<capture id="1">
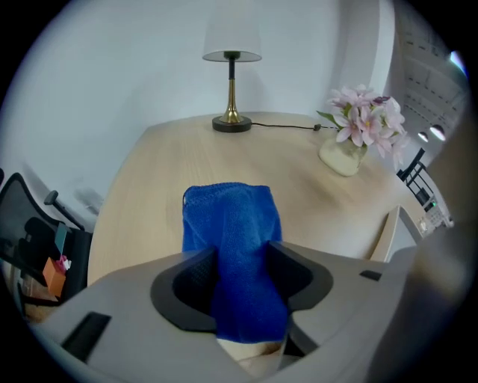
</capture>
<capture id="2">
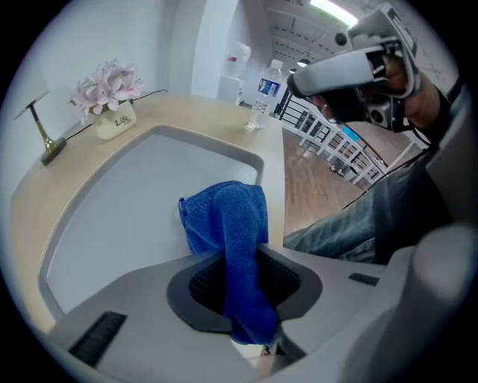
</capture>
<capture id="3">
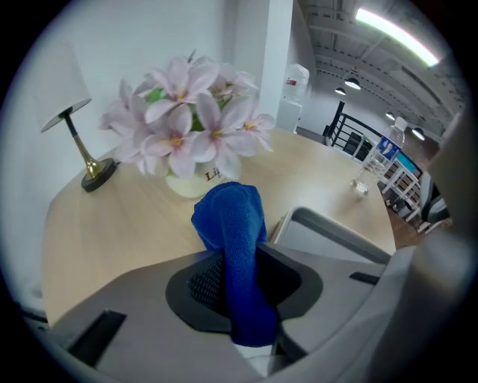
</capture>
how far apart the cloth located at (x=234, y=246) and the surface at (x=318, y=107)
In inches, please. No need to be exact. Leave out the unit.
189
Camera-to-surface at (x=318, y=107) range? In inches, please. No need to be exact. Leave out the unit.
113
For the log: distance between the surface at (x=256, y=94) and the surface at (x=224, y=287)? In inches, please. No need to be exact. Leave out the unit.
8
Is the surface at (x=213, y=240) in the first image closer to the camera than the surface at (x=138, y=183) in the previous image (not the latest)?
yes
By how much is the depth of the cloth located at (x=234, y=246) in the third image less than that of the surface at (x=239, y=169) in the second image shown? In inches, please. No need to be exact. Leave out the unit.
5
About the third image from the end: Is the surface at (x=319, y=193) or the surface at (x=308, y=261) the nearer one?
surface at (x=308, y=261)
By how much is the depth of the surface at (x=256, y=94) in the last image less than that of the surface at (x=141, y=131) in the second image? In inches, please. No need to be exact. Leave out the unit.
5
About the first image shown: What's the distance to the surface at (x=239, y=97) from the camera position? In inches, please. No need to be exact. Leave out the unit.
18
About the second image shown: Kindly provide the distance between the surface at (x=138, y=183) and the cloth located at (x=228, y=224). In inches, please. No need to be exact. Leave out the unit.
6
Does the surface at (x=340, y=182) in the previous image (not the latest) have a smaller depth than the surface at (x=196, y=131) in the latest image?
no
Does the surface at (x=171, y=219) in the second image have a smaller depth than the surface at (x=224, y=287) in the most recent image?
no
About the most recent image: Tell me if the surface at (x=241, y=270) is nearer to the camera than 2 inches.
no
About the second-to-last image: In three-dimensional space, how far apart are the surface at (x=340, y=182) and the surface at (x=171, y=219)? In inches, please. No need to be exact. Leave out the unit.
114
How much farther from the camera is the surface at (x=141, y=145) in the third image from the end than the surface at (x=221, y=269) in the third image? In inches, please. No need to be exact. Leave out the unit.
8
